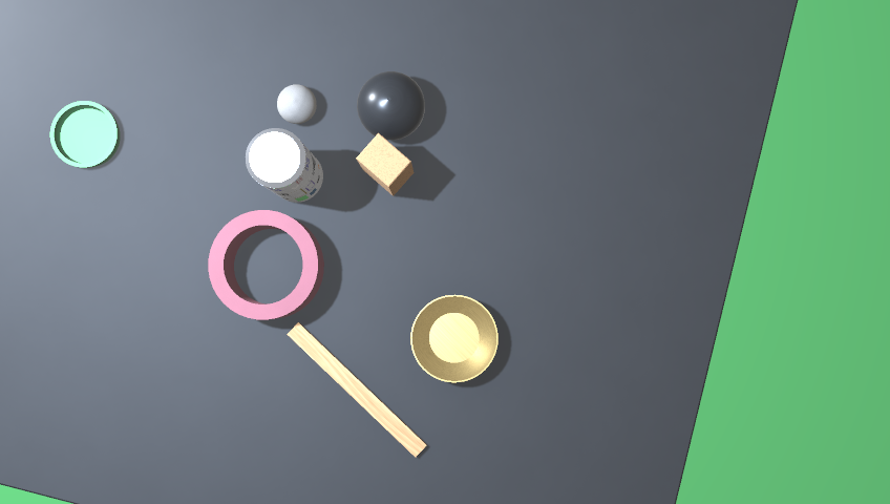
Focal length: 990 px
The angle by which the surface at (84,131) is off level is 0°.
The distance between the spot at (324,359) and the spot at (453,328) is 132 mm.
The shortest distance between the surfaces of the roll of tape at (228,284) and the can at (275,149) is 15 mm.
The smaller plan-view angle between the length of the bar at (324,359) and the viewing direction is 47°.
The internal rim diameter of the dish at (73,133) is 59 mm.
